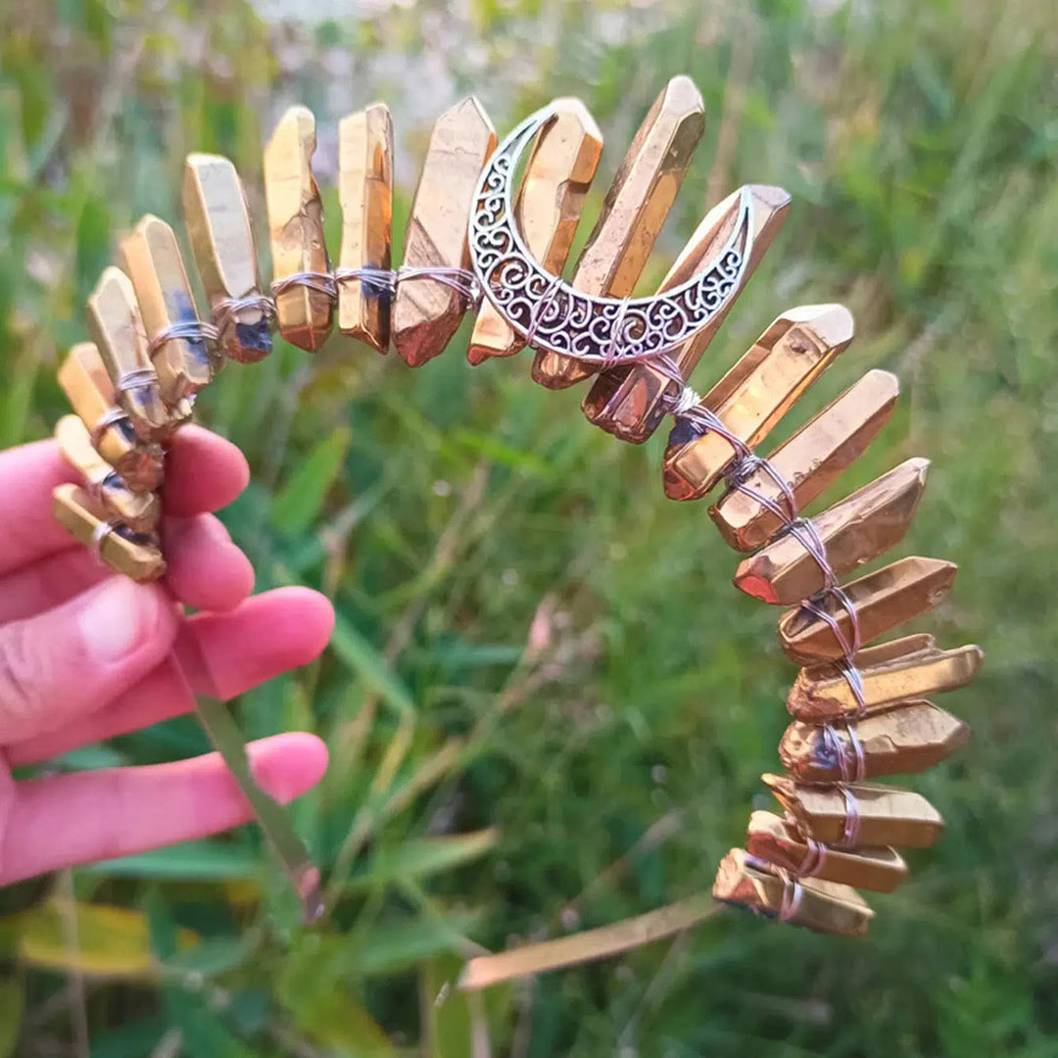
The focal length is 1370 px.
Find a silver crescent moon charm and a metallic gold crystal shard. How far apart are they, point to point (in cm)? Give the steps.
Silver crescent moon charm: at (574, 308), depth ≈ 21.2 cm
Metallic gold crystal shard: at (634, 213), depth ≈ 21.3 cm
Gap across the image ≈ 1.8 cm
Depth gap = 21.3 − 21.2 = 0.1 cm
Straight-line distance = √(gap across the image² + depth gap²) = √(1.8² + 0.1²) = 1.8 cm
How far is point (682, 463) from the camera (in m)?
0.223
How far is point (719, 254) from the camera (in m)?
0.214
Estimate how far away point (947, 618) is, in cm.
31.8
